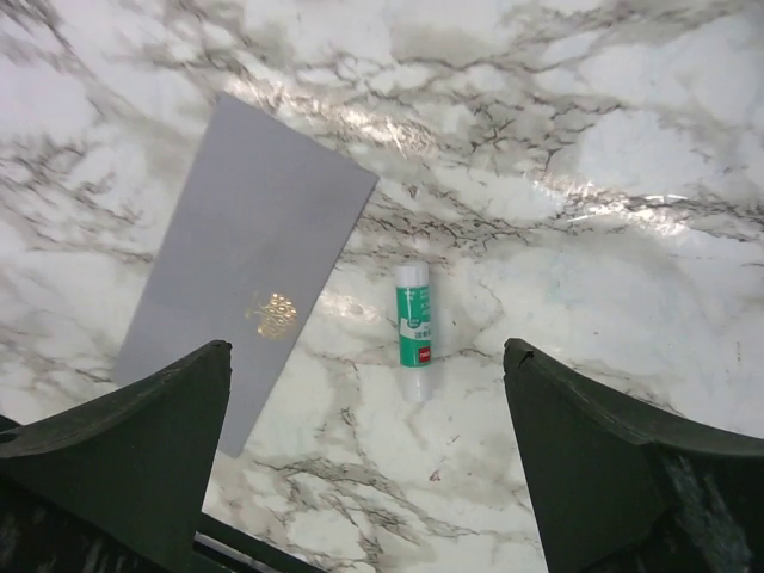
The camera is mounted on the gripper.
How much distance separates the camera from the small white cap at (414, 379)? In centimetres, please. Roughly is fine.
30
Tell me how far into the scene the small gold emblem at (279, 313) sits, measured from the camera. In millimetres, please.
303
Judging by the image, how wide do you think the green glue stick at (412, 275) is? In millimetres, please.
18
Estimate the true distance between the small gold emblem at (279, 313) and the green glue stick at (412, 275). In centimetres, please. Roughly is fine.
9
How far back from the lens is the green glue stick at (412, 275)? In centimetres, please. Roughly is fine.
27
